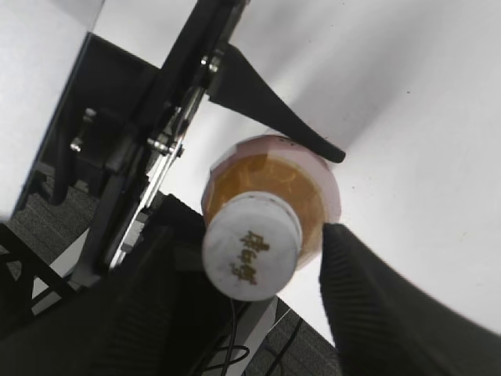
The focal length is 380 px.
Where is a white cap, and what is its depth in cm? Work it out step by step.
Position in the image: (253, 238)
Opposite edges: (205, 235), (298, 257)
Span in the image = sqrt((298 - 205)^2 + (257 - 235)^2) = 96 px
Real span ≈ 2.9 cm
Distance = focal length * real span / span in the image = 380 * 2.9 / 96 = 11.5 cm
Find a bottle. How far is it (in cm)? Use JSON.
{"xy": [270, 197], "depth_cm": 12.6}
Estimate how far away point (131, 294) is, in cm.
8.1
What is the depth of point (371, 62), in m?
0.306
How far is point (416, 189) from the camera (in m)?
0.316
